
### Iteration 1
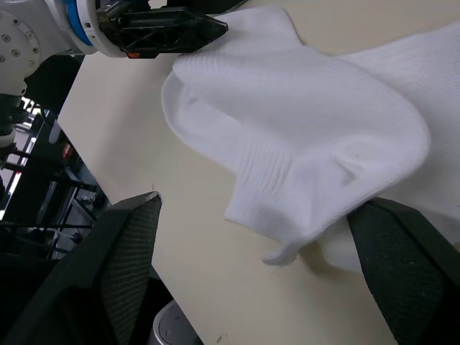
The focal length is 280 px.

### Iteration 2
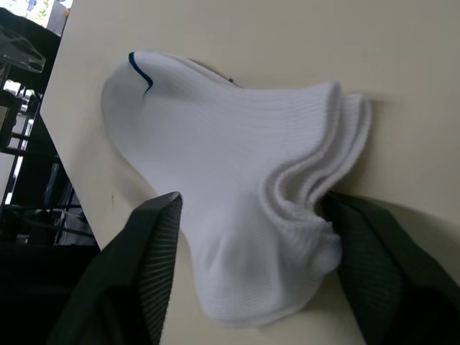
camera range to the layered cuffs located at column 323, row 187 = 9.2 cm

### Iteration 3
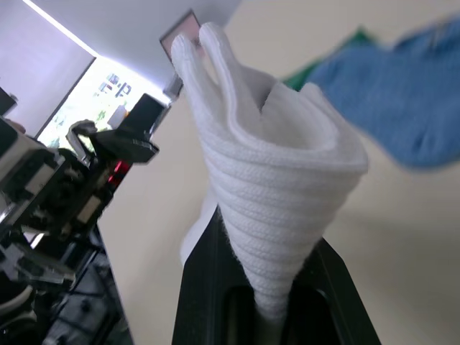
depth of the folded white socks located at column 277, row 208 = 5.4 cm
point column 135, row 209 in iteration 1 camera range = 7.8 cm
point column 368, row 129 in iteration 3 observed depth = 24.6 cm
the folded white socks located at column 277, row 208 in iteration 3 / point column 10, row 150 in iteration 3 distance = 20.1 cm
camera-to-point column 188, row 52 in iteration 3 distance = 7.2 cm
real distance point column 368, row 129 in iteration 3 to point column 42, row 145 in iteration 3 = 25.9 cm
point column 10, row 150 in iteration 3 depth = 18.2 cm
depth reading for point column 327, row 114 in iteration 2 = 9.5 cm
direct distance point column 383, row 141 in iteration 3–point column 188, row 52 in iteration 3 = 20.7 cm
